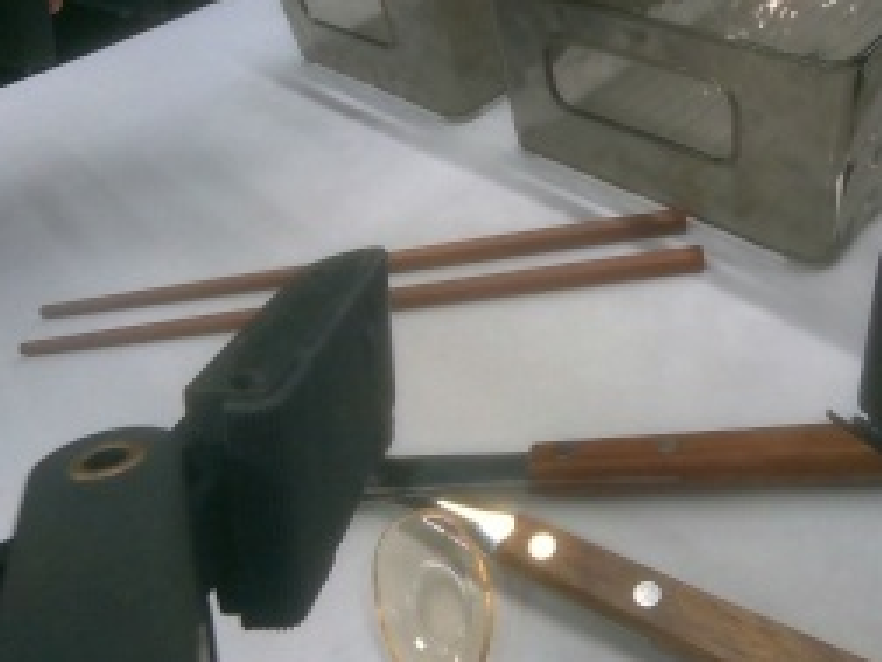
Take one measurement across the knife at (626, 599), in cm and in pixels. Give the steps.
Physical size: about 1.3 cm
Opposite edges: (617, 622), (641, 564)
Apparent size = sqrt((641 - 617)^2 + (622 - 564)^2) = 63 px
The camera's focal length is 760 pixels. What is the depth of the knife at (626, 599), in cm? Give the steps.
Distance = focal length * physical size / apparent size = 760 * 1.3 / 63 = 15.7 cm
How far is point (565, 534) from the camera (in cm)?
18.2
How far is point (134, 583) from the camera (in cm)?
5.4
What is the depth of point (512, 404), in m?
0.230
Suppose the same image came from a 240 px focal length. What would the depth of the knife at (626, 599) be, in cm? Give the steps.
Distance = focal length * physical size / apparent size = 240 * 1.3 / 63 = 5.0 cm
